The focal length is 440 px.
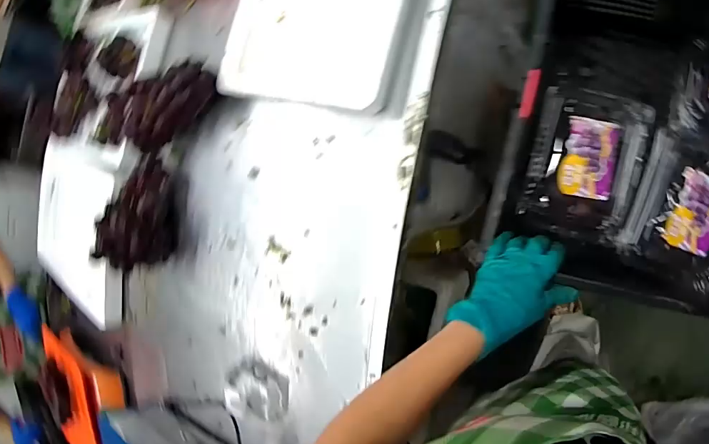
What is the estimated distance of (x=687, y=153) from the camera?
1.706 feet

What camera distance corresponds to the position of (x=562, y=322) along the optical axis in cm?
110.7

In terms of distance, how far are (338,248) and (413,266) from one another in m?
0.588

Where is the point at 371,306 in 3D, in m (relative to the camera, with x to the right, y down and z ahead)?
(0.018, 0.104, 0.544)

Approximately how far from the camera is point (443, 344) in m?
0.381

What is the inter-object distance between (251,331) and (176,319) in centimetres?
21.1

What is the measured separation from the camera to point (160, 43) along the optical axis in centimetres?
81.8

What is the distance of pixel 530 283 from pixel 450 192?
0.575m

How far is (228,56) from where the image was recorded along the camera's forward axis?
0.642m

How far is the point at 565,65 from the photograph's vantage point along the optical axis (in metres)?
0.604

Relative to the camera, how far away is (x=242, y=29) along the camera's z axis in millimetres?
640

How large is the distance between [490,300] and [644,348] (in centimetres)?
101.2

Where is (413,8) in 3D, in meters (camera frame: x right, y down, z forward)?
(0.066, -0.283, 0.534)

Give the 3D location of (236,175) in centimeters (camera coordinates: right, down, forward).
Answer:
(-19.2, -6.8, 68.2)

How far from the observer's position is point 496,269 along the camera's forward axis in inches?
17.04

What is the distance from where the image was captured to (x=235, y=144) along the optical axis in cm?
68.4

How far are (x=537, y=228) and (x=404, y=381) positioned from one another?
33.9 cm
